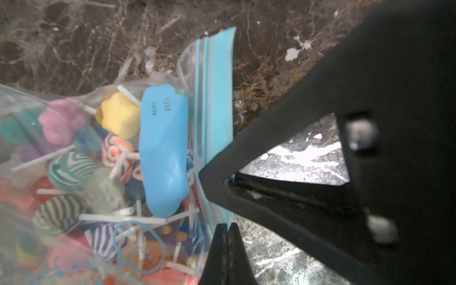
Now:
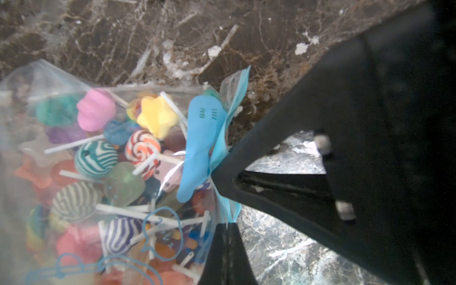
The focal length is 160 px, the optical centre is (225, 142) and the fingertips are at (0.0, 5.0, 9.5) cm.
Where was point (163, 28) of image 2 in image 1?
[145, 34]
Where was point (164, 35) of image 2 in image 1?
[146, 41]
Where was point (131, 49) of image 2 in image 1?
[111, 57]
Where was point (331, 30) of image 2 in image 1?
[325, 33]
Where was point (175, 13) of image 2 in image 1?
[157, 17]
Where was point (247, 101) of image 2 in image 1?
[234, 111]
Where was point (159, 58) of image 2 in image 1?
[141, 67]
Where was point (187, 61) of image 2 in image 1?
[171, 69]
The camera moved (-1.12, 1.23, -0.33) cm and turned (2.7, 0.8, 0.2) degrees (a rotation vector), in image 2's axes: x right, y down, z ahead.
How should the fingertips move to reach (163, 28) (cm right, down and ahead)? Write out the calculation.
In image 1: (145, 34)
Lens distortion: small
Without the rotation = (145, 34) rotated by (-2.7, -0.8, -0.2) degrees = (144, 44)
Disparity in x = 144 - 163 = -19 px
Pixels from centre = 144 - 225 = -81 px
Depth = (focal length * move right - pixels from centre * move ahead) / disparity = (160 * (-1.12) - (-81) * (-0.33)) / (-19) = (-179.2 - 26.73) / (-19) = -205.93 / (-19) = 10.8 cm
Right of the camera ~ -4.2 cm
Down from the camera ~ -7.2 cm
From the fingertips = (right, down, depth) - fingertips = (-4.2, -7.2, 10.8) - (0.0, 5.0, 9.5) = (-4.2, -12.2, 1.3) cm
Between the fingers? no
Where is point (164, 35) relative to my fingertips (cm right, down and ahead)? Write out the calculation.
In image 1: (146, 41)
Lens distortion: small
Without the rotation = (146, 41) rotated by (-2.7, -0.8, -0.2) degrees = (145, 51)
Disparity in x = 145 - 164 = -19 px
Pixels from centre = 145 - 225 = -80 px
Depth = (focal length * move right - pixels from centre * move ahead) / disparity = (160 * (-1.12) - (-80) * (-0.33)) / (-19) = (-179.2 - 26.4) / (-19) = -205.6 / (-19) = 10.8 cm
Right of the camera ~ -4.1 cm
Down from the camera ~ -6.8 cm
From the fingertips = (right, down, depth) - fingertips = (-4.1, -6.8, 10.8) - (0.0, 5.0, 9.5) = (-4.1, -11.8, 1.3) cm
Between the fingers? no
